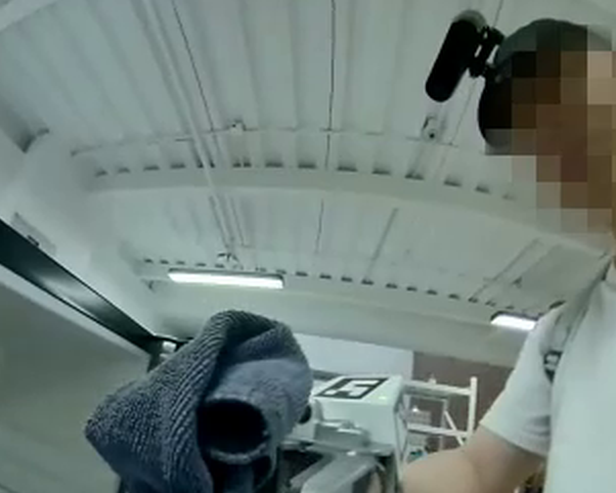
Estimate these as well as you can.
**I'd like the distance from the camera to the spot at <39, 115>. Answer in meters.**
1.802 m

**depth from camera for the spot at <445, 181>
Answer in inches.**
90.6 in

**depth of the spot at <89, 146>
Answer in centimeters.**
212.5 cm

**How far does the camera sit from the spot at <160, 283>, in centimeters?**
374.9 cm

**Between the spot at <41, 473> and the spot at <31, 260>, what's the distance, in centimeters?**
25.5 cm

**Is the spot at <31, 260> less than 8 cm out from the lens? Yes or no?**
No

